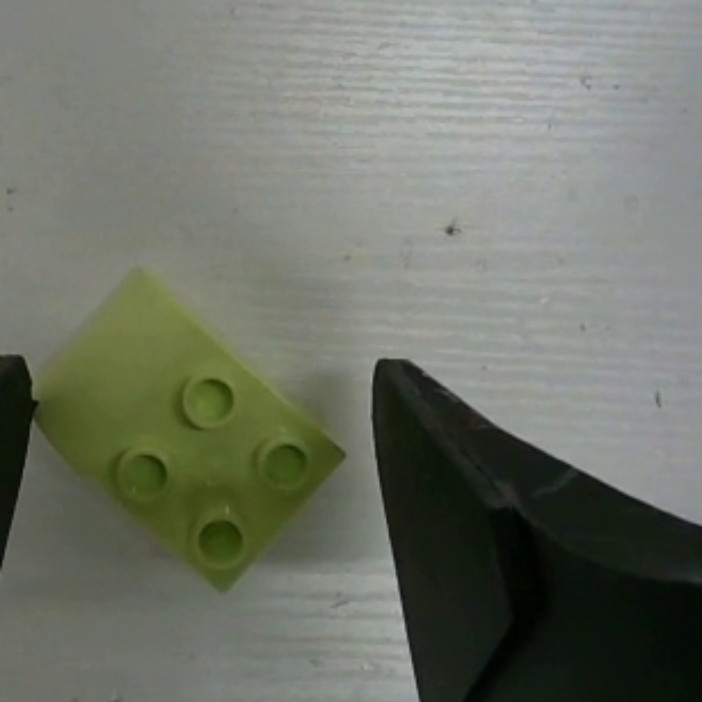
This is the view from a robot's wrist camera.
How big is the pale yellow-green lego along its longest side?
approx. 4.8 cm
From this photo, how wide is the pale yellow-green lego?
approx. 3.0 cm
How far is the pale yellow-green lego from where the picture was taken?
approx. 14.5 cm
